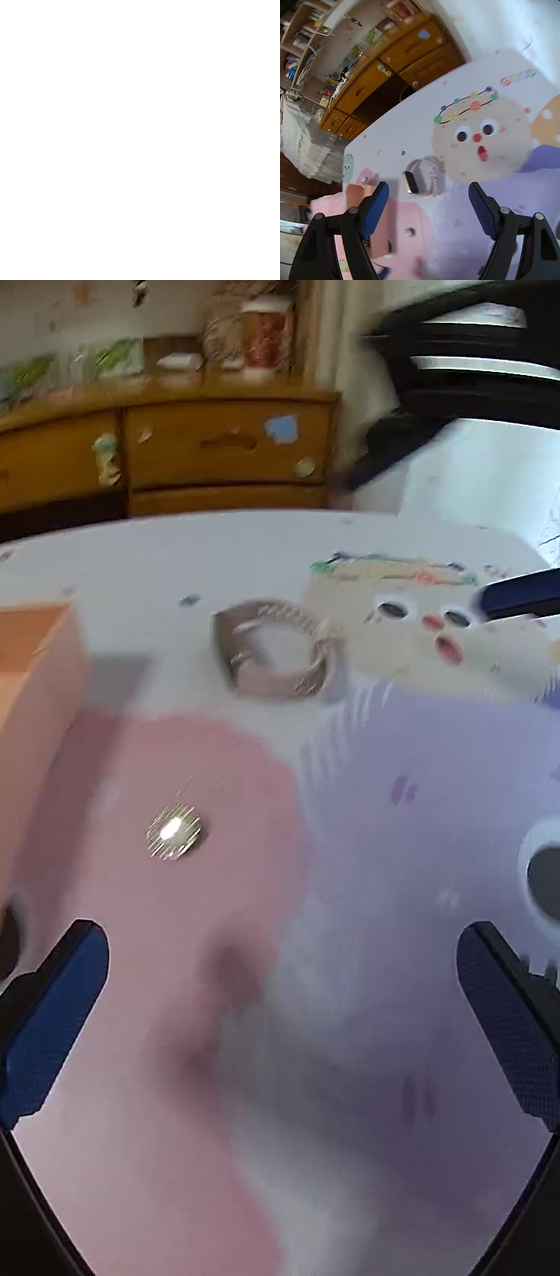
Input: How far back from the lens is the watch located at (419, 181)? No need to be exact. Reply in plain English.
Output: The z-distance from the camera to the watch located at (419, 181) is 23 centimetres.
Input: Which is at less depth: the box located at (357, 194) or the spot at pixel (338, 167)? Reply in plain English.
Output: The box located at (357, 194) and the spot at pixel (338, 167) differ in depth, and the closer of them is the box located at (357, 194).
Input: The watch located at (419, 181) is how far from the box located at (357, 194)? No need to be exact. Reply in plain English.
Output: The box located at (357, 194) and the watch located at (419, 181) are 21 centimetres apart.
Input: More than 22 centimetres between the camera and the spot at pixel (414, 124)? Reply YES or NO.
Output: YES
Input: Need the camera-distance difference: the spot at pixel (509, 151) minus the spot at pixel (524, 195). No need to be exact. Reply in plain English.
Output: The distance from the camera to the spot at pixel (509, 151) minus the distance to the spot at pixel (524, 195) comes out to 3 centimetres.
